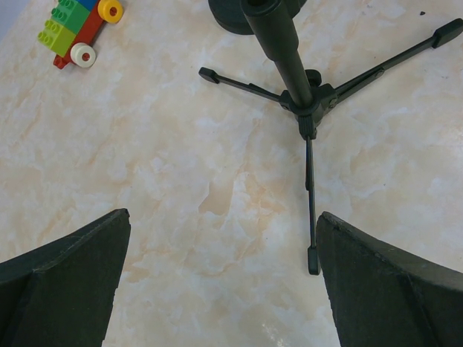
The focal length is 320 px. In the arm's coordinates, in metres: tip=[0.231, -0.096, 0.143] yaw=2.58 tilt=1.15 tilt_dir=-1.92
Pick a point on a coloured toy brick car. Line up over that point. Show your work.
Coloured toy brick car: pixel (79, 16)
Spot straight below the gripper: (289, 235)
Offset right in the image: about -0.222 m
Offset up in the image: about 0.256 m
Image right, in the arm's axes = (cos(yaw), sin(yaw)) = (cos(2.58), sin(2.58)) = (-0.846, 0.533)
Image up, in the arm's axes = (-sin(yaw), cos(yaw)) = (-0.533, -0.846)
Move = offset right * image right + offset up * image up = -0.222 * (-0.846, 0.533) + 0.256 * (-0.533, -0.846) = (0.051, -0.335) m
Target = tip + move = (0.231, -0.096) + (0.051, -0.335) = (0.282, -0.431) m
Length of the move = sqrt(0.051^2 + (-0.335)^2) = 0.339 m
Already lined up (within 0.02 m)? 0.339 >= 0.02, so no
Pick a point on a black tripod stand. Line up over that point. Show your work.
Black tripod stand: pixel (309, 99)
Spot straight below the gripper: (289, 235)
Offset right in the image: about 0.033 m
Offset up in the image: about 0.089 m
Image right, in the arm's axes = (cos(yaw), sin(yaw)) = (cos(2.58), sin(2.58)) = (-0.846, 0.533)
Image up, in the arm's axes = (-sin(yaw), cos(yaw)) = (-0.533, -0.846)
Move = offset right * image right + offset up * image up = 0.033 * (-0.846, 0.533) + 0.089 * (-0.533, -0.846) = (-0.075, -0.058) m
Target = tip + move = (0.231, -0.096) + (-0.075, -0.058) = (0.156, -0.154) m
Length of the move = sqrt((-0.075)^2 + (-0.058)^2) = 0.095 m
Already lined up (within 0.02 m)? 0.095 >= 0.02, so no
